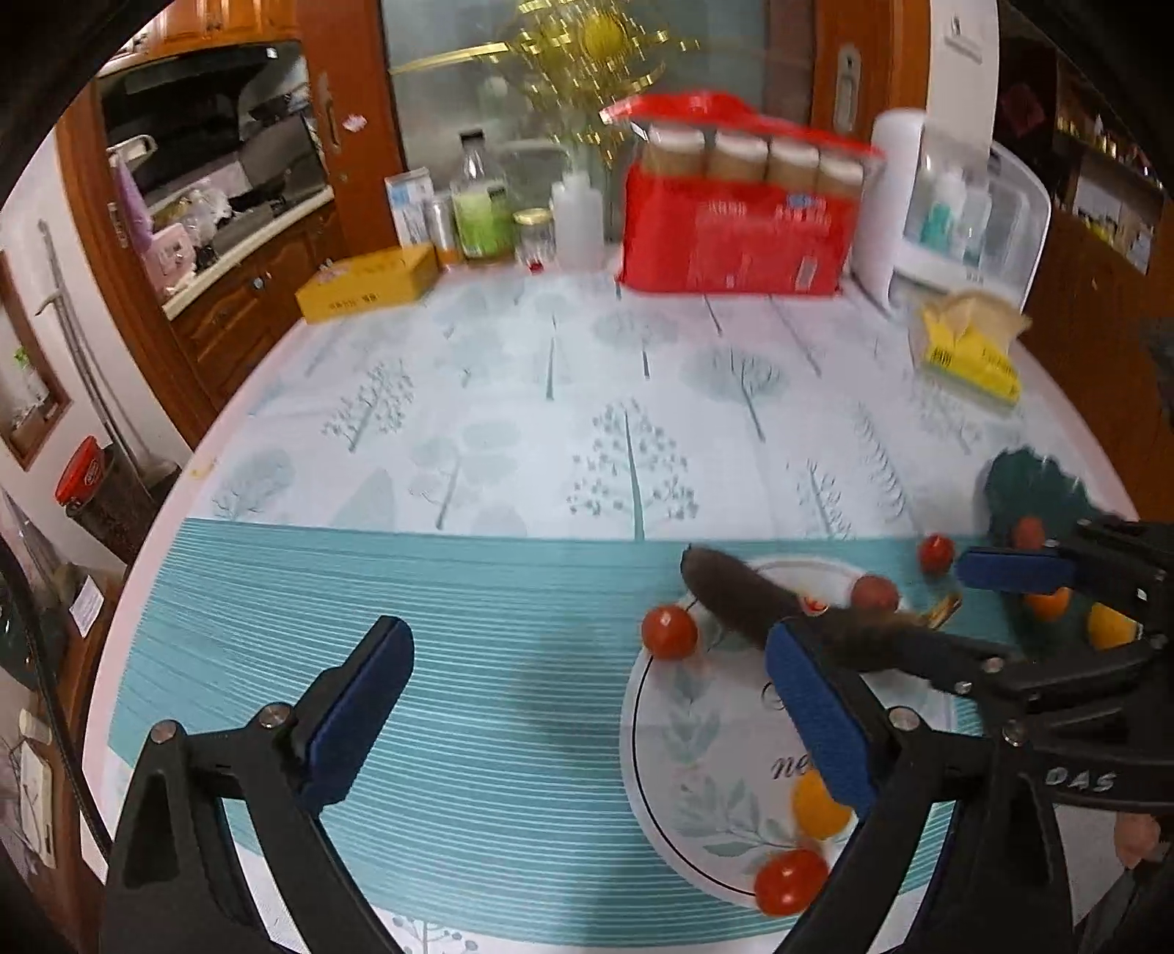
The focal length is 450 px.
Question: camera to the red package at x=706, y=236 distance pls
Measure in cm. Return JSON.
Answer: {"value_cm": 39.6}

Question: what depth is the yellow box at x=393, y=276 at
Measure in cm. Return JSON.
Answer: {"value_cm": 46.2}

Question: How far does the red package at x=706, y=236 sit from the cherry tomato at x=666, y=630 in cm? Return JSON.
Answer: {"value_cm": 39.0}

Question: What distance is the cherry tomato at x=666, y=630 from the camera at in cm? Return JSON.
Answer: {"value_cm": 20.7}

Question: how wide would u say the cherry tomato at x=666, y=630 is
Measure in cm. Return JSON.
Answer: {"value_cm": 2.8}

